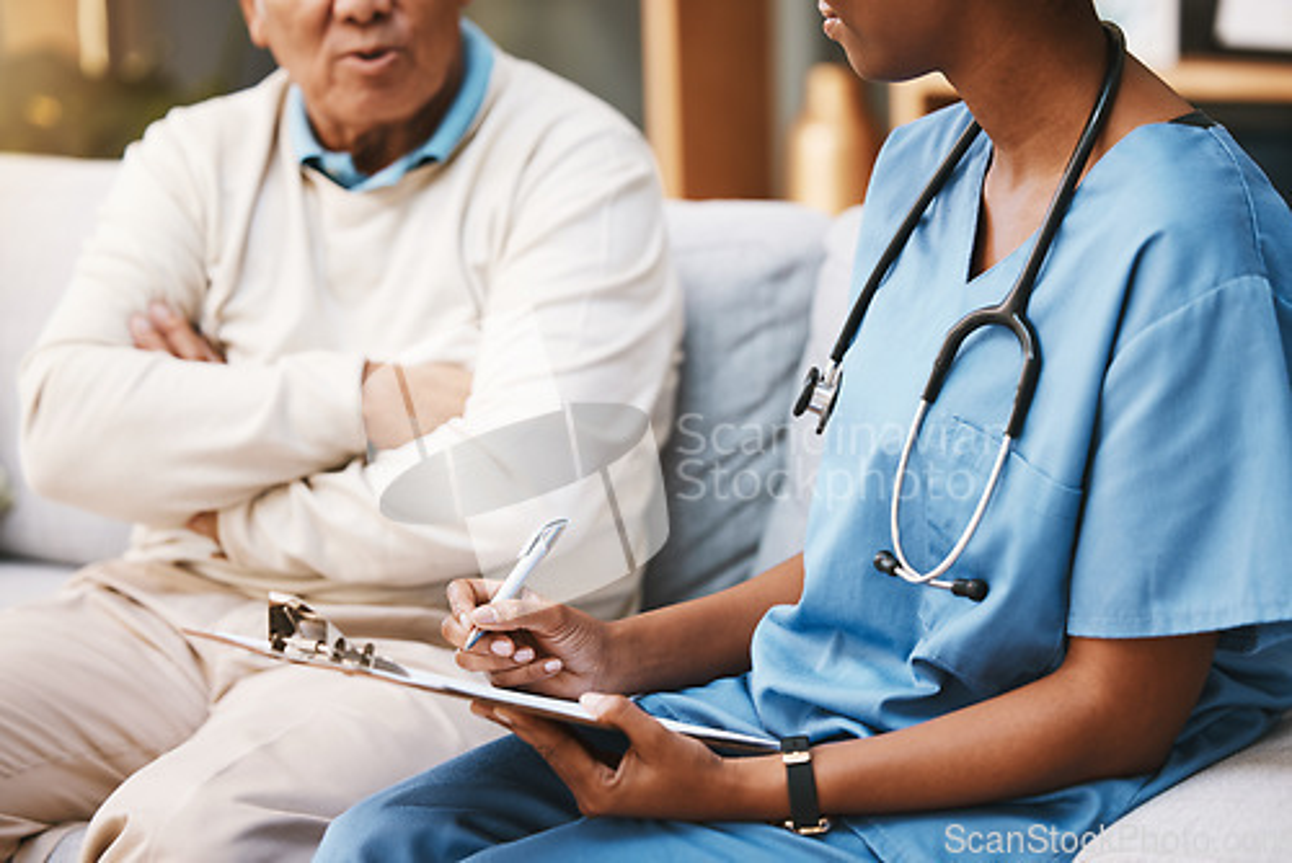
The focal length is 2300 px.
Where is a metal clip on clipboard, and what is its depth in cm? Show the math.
Pixel: (319, 639)
Edges: (270, 616), (406, 675)
Size in the image = √((406 − 270)² + (675 − 616)²) = 148 px
Physical size ≈ 9.3 cm
Distance from the camera = focal length × physical size / size in the image = 2300 × 9.3 / 148 = 144.5 cm
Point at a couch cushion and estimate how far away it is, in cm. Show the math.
Pixel: (732, 383)
Edges: (696, 595), (758, 202)
Size in the image = √((758 − 696)² + (595 − 202)²) = 398 px
Physical size ≈ 34.9 cm
Distance from the camera = focal length × physical size / size in the image = 2300 × 34.9 / 398 = 201.7 cm
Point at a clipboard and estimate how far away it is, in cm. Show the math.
Pixel: (365, 662)
Edges: (184, 631), (779, 750)
Size in the image = √((779 − 184)² + (750 − 631)²) = 607 px
Physical size ≈ 37.4 cm
Distance from the camera = focal length × physical size / size in the image = 2300 × 37.4 / 607 = 141.7 cm
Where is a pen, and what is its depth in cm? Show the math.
Pixel: (523, 567)
Edges: (463, 649), (559, 520)
Size in the image = √((559 − 463)² + (649 − 520)²) = 161 px
Physical size ≈ 10.3 cm
Distance from the camera = focal length × physical size / size in the image = 2300 × 10.3 / 161 = 147.1 cm
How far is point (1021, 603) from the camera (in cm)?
135.3
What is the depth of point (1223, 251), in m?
1.305
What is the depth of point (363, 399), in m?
1.889
